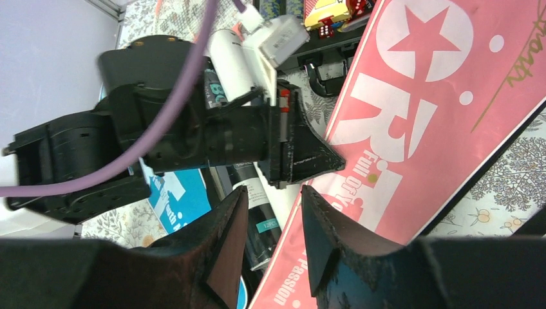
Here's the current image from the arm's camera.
[request] Is the target, the pink cover near (x=444, y=88), left or right of where the fingers are?
A: right
B: left
[reply] A
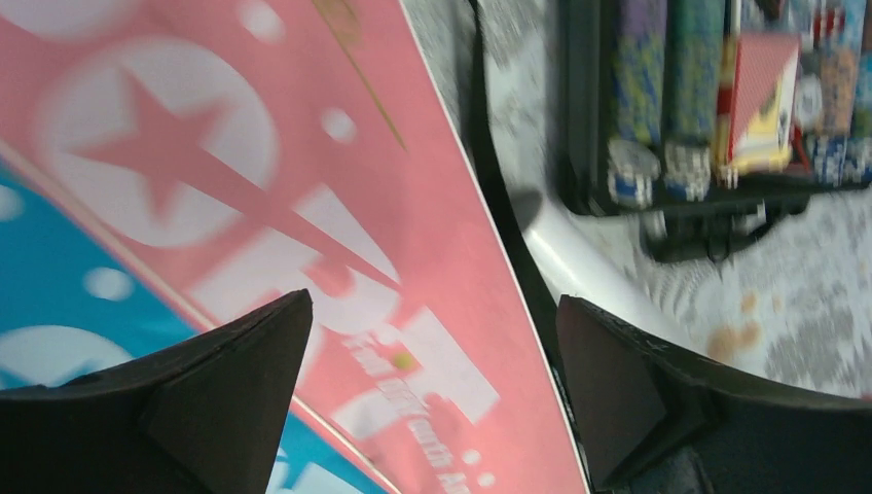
[request] Is the target, the pink cover near (x=270, y=100), left or right of where the fingers are?
A: right
B: left
[reply] B
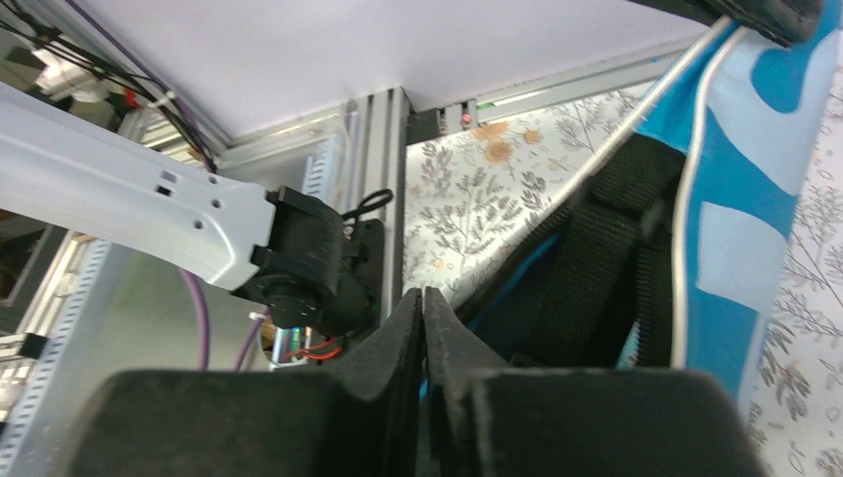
[request] Is the target, the black strap near (x=587, y=310), left or right of where the fingers are?
A: left
B: right
[reply] B
